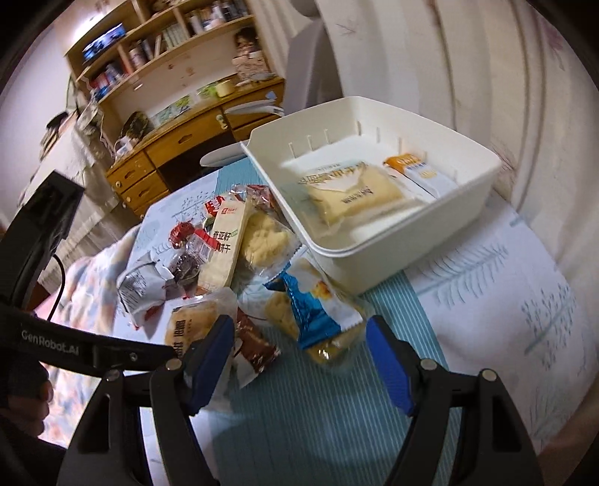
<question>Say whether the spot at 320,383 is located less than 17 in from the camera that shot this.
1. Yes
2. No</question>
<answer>1</answer>
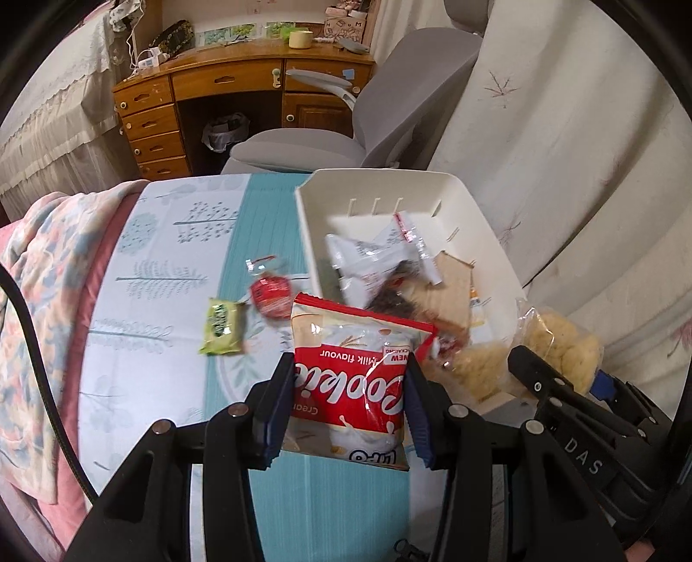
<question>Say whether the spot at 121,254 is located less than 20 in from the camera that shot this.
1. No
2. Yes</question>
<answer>2</answer>
